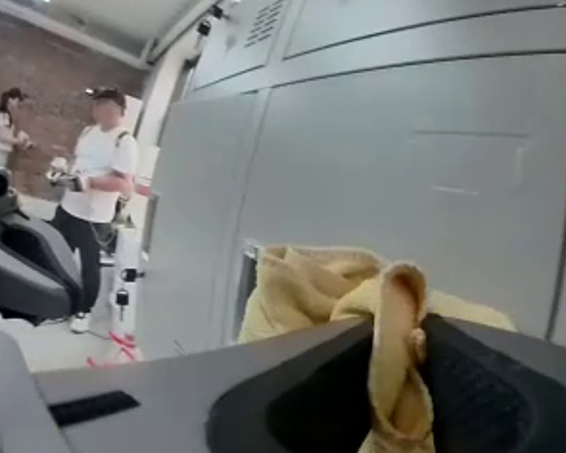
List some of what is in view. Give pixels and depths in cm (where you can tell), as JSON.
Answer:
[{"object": "cloth", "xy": [388, 367]}, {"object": "door", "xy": [423, 175], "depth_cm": 13.9}]

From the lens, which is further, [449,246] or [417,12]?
[417,12]

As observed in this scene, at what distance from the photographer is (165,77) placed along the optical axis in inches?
148.83

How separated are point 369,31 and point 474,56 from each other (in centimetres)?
9.7

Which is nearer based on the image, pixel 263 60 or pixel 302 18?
pixel 302 18

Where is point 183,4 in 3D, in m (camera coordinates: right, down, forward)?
(-1.343, -2.383, 2.918)

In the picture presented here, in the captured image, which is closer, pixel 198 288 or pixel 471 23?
pixel 471 23

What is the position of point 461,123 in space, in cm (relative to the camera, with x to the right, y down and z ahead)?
(8.8, -5.2, 12.1)

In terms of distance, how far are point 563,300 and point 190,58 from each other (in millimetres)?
4520

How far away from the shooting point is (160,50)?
13.145 feet

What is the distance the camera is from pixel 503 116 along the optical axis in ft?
0.335

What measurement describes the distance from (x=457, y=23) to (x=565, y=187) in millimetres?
119

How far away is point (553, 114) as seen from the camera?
8.2 cm

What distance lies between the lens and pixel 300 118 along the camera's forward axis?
235 millimetres

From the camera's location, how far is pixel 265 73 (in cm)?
30.0

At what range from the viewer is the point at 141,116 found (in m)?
3.873

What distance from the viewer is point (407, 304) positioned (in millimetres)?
98

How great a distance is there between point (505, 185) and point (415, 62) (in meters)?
0.099
